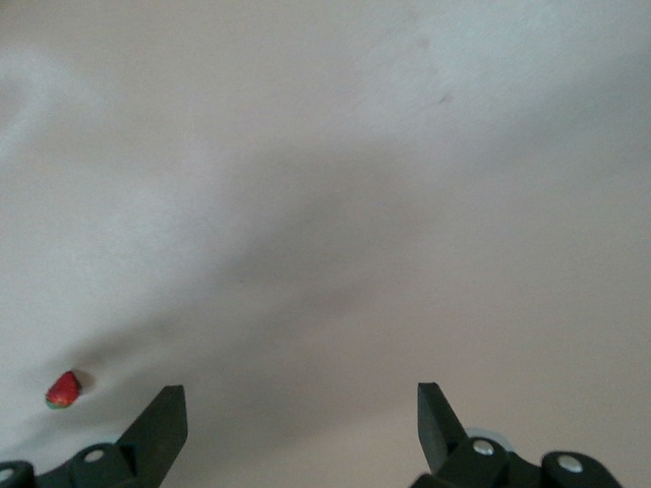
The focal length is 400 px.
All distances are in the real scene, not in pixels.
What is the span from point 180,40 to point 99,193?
0.168 meters

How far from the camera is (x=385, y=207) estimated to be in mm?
359

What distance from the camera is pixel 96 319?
1.418 ft

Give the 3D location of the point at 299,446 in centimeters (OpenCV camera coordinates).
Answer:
(-3.3, 23.3, 45.2)

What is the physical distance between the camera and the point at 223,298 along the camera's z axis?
0.406 meters

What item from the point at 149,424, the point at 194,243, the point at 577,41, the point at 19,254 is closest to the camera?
the point at 149,424

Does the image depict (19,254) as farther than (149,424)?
Yes

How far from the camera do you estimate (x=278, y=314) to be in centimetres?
40.5

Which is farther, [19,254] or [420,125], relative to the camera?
[19,254]

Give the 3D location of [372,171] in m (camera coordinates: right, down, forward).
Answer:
(0.040, -0.066, 0.350)

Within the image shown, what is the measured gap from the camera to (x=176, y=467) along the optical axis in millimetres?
484

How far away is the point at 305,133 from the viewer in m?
0.347

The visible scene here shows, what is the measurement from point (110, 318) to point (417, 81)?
15.54 inches

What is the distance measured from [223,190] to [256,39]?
13.5cm

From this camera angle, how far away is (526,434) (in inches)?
16.26

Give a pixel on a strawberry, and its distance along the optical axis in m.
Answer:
[63,388], 0.425 m

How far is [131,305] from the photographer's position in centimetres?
42.1

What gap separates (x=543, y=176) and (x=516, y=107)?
0.208ft
